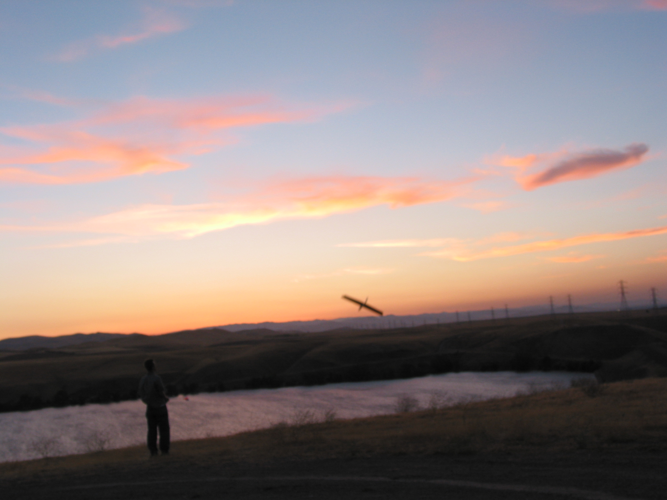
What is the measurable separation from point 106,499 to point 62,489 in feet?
5.64

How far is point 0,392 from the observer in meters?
74.6

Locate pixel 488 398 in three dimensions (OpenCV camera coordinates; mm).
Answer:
(11860, 11388, 42031)

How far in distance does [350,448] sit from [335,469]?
7.24 ft

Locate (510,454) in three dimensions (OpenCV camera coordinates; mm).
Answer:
(3366, 3892, 10461)

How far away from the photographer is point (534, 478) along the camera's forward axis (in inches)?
331

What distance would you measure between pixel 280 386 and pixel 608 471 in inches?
2860

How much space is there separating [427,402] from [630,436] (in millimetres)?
38263

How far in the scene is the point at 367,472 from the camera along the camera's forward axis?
9.76 meters

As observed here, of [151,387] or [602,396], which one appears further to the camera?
[602,396]

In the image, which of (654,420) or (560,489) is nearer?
(560,489)

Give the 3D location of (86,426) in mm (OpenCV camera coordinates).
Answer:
(-22224, 15867, 49312)

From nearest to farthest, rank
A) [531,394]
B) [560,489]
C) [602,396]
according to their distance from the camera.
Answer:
[560,489]
[602,396]
[531,394]

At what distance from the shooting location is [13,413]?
6169 cm

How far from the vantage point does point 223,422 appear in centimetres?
4678

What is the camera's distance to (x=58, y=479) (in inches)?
444

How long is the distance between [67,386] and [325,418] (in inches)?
2595

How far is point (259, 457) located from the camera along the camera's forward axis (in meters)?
12.2

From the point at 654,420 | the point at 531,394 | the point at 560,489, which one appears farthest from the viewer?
the point at 531,394

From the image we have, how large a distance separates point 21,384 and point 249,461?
269 feet

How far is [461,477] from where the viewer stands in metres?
8.85

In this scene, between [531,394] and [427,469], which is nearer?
[427,469]

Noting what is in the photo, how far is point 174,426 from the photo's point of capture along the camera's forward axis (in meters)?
44.9
